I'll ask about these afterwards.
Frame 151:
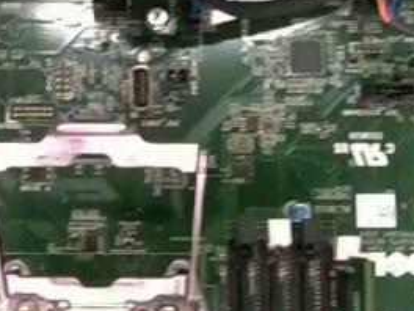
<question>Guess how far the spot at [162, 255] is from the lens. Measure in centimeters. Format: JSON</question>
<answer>{"answer_cm": 20.9}</answer>
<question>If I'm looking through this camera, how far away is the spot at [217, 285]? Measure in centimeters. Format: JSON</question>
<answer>{"answer_cm": 21.0}</answer>
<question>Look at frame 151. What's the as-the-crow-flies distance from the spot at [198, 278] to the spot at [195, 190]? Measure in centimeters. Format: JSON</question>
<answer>{"answer_cm": 2.9}</answer>
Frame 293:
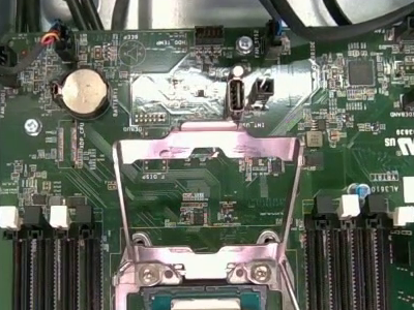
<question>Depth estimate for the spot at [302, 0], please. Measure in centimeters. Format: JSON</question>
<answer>{"answer_cm": 20.8}</answer>
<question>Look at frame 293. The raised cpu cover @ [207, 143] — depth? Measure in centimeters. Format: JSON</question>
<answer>{"answer_cm": 18.1}</answer>
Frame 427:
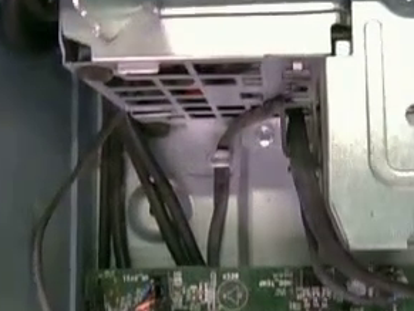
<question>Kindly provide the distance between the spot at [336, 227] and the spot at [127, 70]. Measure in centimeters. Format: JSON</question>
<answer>{"answer_cm": 7.4}</answer>
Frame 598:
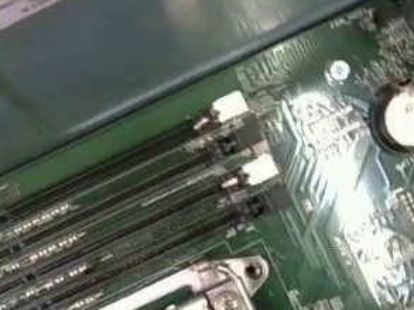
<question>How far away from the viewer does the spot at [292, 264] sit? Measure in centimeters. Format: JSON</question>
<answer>{"answer_cm": 18.4}</answer>
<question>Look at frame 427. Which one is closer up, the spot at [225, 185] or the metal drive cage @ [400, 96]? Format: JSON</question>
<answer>{"answer": "metal drive cage @ [400, 96]"}</answer>
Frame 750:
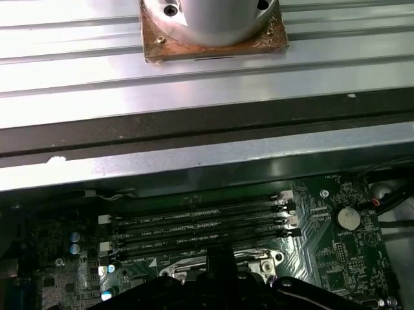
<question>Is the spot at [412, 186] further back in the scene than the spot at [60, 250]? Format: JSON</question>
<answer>{"answer": true}</answer>
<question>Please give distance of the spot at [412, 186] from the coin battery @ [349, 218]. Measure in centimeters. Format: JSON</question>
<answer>{"answer_cm": 8.1}</answer>
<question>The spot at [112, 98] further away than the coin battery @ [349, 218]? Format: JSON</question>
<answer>{"answer": true}</answer>
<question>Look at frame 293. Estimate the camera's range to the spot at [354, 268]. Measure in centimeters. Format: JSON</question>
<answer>{"answer_cm": 17.2}</answer>
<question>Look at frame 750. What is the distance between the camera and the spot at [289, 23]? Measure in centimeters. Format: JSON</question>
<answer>{"answer_cm": 29.2}</answer>
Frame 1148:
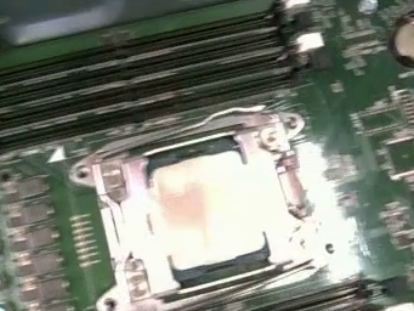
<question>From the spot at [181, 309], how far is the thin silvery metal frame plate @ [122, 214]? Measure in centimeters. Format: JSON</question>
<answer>{"answer_cm": 4.5}</answer>
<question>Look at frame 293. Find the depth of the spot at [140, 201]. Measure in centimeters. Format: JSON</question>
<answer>{"answer_cm": 17.6}</answer>
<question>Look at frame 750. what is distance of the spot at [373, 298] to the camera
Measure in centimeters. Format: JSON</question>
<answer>{"answer_cm": 20.3}</answer>
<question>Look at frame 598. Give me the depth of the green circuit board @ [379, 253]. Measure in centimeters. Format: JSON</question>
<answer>{"answer_cm": 18.8}</answer>
